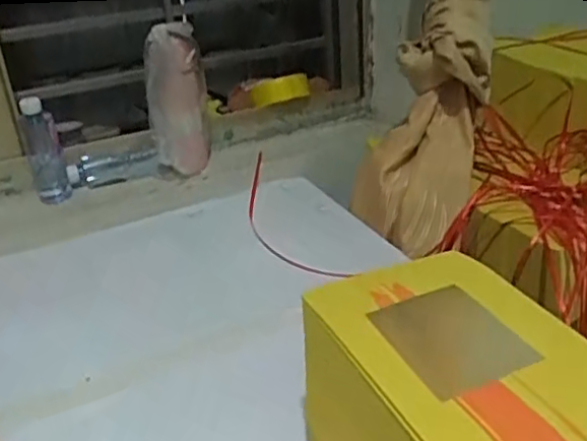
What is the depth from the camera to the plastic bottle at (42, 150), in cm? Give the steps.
Edge pixels: (31, 96), (57, 203)
Real size across the view ≈ 18.5 cm
Size in the image = √((57 - 31)² + (203 - 96)²) = 110 px
Focal length ≈ 630 px
Distance = focal length · real size / size in the image = 630 · 18.5 / 110 = 106.0 cm
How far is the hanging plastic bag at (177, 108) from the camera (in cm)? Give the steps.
Edge pixels: (171, 22), (184, 175)
Real size across the view ≈ 26.7 cm
Size in the image = √((184 - 171)² + (175 - 22)²) = 154 px
Distance = focal length · real size / size in the image = 630 · 26.7 / 154 = 109.2 cm
